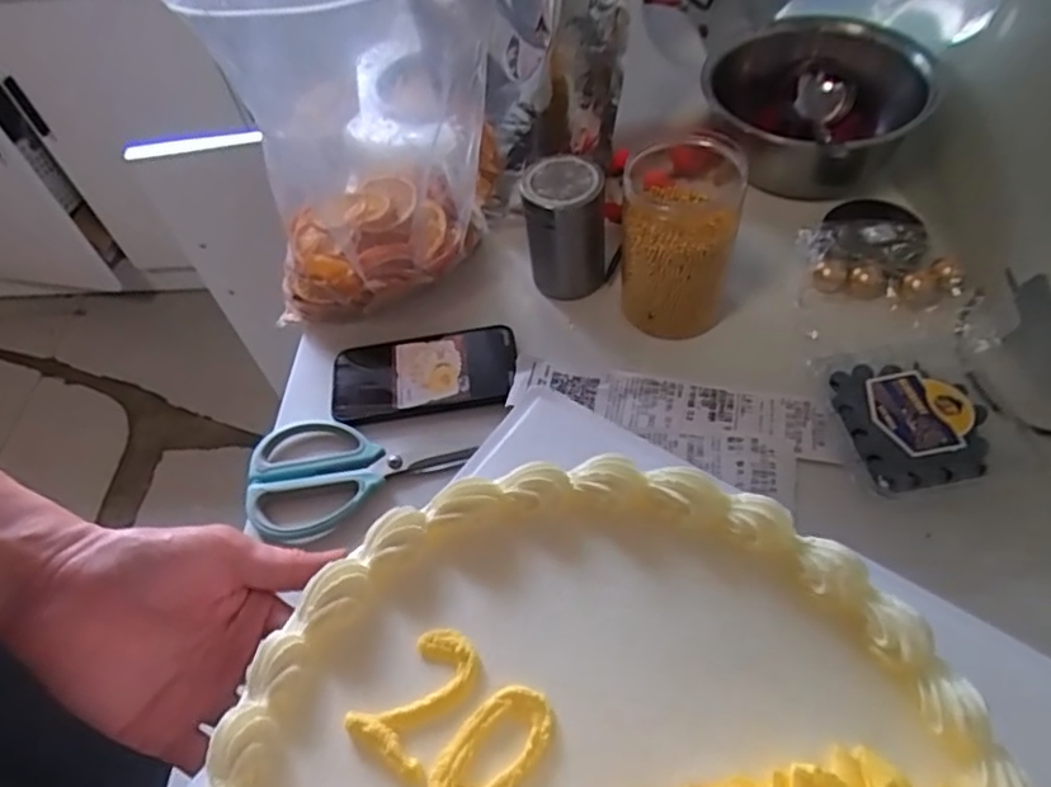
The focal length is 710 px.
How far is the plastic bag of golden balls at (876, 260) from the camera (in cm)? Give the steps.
Endpoints: (806, 243), (961, 270)
True size ~ 12.8 cm
Size in the image = sqrt((961 - 806)**2 + (270 - 243)**2) = 157 px
Distance = focal length * true size / size in the image = 710 * 12.8 / 157 = 57.9 cm
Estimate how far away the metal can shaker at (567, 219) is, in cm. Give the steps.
Endpoints: (562, 155), (562, 300)
True size ~ 11.9 cm
Size in the image = 300 - 155 = 145 px
Distance = focal length * true size / size in the image = 710 * 11.9 / 145 = 58.3 cm
